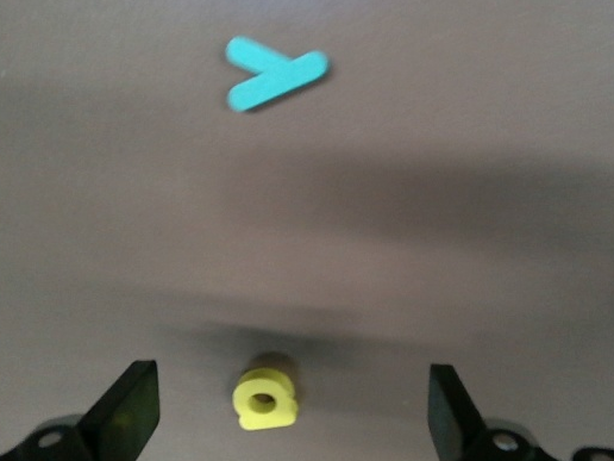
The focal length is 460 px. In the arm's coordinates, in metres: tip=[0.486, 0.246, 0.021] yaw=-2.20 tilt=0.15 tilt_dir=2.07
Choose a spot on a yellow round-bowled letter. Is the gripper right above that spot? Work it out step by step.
Yellow round-bowled letter: at (265, 398)
Where the gripper would land: (304, 337)
Offset right in the image: about -0.017 m
Offset up in the image: about -0.030 m
Image right, in the arm's axes = (cos(yaw), sin(yaw)) = (cos(-2.20), sin(-2.20)) = (-0.589, -0.808)
Image up, in the arm's axes = (-sin(yaw), cos(yaw)) = (0.808, -0.589)
Move = offset right * image right + offset up * image up = -0.017 * (-0.589, -0.808) + (-0.030) * (0.808, -0.589) = (-0.014, 0.031) m
Goal = tip + move = (0.486, 0.246) + (-0.014, 0.031) = (0.472, 0.277) m
Distance to move = sqrt((-0.014)^2 + 0.031^2) = 0.034 m
Lined up (within 0.02 m)? 0.034 >= 0.02, so no
